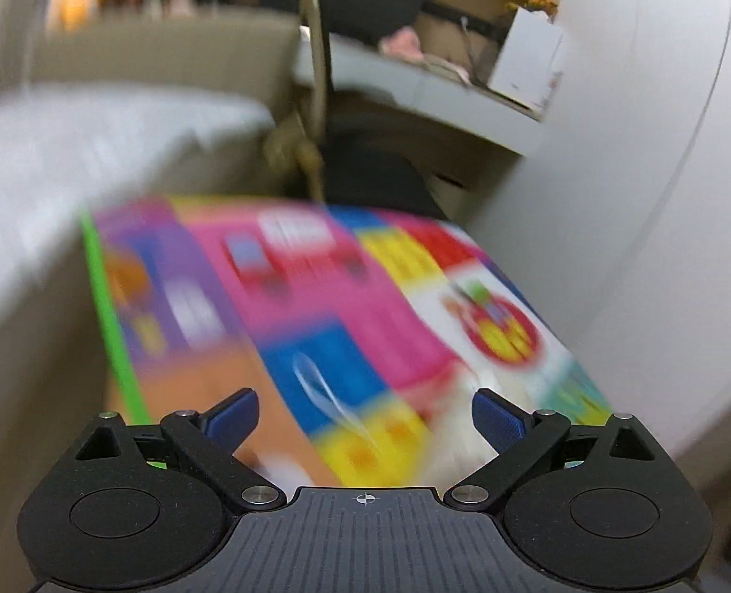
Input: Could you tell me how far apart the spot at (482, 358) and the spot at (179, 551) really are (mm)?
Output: 385
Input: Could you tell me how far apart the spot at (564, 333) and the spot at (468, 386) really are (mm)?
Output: 595
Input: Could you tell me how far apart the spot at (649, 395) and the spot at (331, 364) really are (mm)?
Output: 585
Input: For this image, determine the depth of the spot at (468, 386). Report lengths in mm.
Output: 346
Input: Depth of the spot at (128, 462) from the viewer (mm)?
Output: 58
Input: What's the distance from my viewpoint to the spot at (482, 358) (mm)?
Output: 385
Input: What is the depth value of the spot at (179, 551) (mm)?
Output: 37
